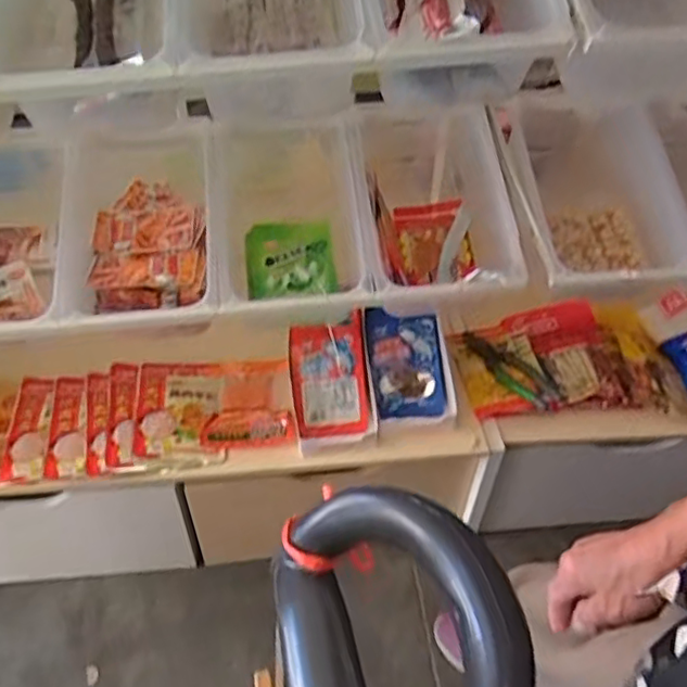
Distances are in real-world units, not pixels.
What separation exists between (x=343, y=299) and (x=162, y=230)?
0.281 meters

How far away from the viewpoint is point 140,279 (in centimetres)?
86.9

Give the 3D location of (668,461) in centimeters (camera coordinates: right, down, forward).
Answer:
(58.5, 21.2, 124.7)

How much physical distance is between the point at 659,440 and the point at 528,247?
1.394ft

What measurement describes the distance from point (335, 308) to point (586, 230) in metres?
0.383

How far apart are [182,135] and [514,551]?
3.061 ft

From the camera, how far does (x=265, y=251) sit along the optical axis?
95.0cm

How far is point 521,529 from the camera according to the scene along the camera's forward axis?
127.0cm

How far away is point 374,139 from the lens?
94.8 cm

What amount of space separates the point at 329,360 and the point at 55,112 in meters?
0.533

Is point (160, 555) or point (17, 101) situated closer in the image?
point (17, 101)

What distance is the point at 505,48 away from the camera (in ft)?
2.168

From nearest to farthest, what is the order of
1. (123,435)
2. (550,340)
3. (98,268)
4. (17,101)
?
(17,101) < (98,268) < (123,435) < (550,340)

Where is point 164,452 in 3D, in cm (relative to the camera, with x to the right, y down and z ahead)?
(-27.0, 16.3, 99.8)

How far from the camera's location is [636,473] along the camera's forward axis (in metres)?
1.252

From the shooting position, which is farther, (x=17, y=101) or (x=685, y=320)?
(x=685, y=320)

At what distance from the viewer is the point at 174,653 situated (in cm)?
112.6

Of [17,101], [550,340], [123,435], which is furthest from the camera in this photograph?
[550,340]

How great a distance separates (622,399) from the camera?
1099 mm

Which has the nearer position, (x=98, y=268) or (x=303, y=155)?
(x=98, y=268)

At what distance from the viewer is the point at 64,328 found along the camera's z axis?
82.3 cm

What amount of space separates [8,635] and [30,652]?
5.2 centimetres

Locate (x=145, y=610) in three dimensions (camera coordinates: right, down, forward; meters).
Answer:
(-0.341, 0.459, 1.155)
